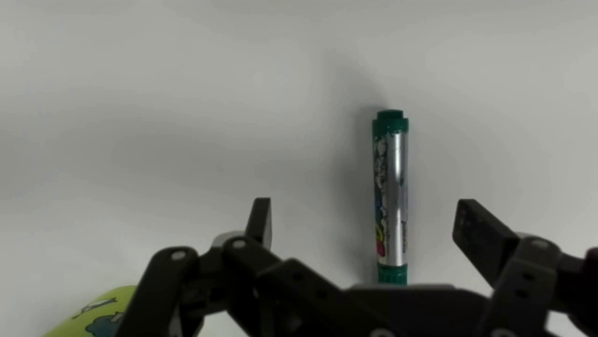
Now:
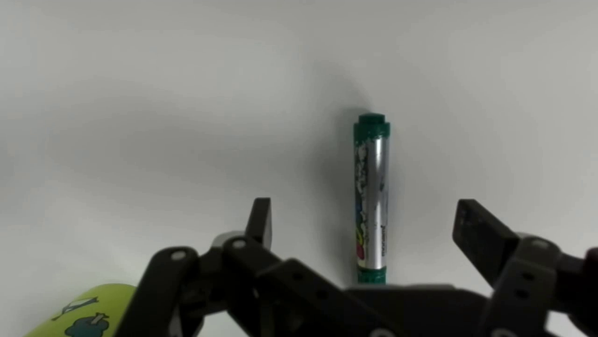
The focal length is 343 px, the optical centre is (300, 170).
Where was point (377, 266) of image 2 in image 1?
[398, 263]
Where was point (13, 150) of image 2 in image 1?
[38, 152]
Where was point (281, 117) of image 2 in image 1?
[300, 115]
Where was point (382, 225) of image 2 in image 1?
[403, 221]
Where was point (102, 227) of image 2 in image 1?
[122, 227]
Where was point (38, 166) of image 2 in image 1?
[61, 168]
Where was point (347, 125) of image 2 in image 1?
[365, 125]
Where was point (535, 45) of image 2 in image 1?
[549, 42]
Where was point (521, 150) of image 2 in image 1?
[540, 145]
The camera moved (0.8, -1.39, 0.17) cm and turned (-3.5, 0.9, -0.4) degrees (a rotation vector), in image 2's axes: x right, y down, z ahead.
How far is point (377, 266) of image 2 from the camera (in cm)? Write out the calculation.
Same point in image 1: (398, 263)
Lens distortion: small
Without the rotation = (398, 263) rotated by (3.5, -0.9, 0.4) degrees = (390, 241)
Disparity in y = 241 − 266 = -25 px
Pixels from centre = 241 − 170 = 71 px
Depth = (focal length × move down − pixels from centre × move ahead) ÷ disparity = (343 × (-1.39) − 71 × 0.17) ÷ (-25) = (-476.77 − 12.07) ÷ (-25) = -488.84 ÷ (-25) = 19.6 cm
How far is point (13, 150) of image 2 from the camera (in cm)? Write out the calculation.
Same point in image 1: (38, 152)
Lens distortion: small
Without the rotation = (38, 152) rotated by (3.5, -0.9, 0.4) degrees = (28, 129)
Disparity in y = 129 − 150 = -21 px
Pixels from centre = 129 − 170 = -41 px
Depth = (focal length × move down − pixels from centre × move ahead) ÷ disparity = (343 × (-1.39) − (-41) × 0.17) ÷ (-21) = (-476.77 − (-6.97)) ÷ (-21) = -469.8 ÷ (-21) = 22.4 cm
